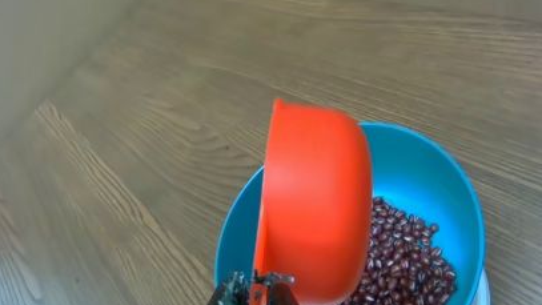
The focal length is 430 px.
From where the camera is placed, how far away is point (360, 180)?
0.127 metres

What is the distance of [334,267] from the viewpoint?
122 millimetres

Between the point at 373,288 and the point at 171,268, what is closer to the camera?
the point at 373,288

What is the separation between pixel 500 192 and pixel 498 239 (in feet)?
0.126

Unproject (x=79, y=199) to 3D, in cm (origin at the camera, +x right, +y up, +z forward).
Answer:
(-26.8, -6.5, 60.1)

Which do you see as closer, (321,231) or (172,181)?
(321,231)

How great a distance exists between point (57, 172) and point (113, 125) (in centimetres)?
11.5

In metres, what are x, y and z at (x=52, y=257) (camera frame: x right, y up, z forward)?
(-0.282, -0.136, 0.555)

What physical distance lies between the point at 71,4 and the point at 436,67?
720 mm

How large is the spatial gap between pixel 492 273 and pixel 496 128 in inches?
4.94

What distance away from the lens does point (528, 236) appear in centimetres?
30.5

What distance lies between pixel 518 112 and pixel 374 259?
0.606ft

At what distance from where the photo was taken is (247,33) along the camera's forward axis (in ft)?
2.097

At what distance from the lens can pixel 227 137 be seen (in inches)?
20.57

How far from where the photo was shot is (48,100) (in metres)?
0.858

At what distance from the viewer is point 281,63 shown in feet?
1.824

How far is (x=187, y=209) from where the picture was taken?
0.485 meters

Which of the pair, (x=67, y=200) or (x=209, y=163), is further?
(x=67, y=200)

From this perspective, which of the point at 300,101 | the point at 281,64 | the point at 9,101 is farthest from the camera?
the point at 9,101

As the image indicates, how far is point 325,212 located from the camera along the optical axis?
4.71 inches

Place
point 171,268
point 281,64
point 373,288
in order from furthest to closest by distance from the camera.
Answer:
point 281,64, point 171,268, point 373,288

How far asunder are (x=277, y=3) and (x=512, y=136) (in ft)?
1.339

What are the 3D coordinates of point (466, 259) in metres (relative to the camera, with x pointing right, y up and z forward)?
(0.116, -0.063, 0.257)
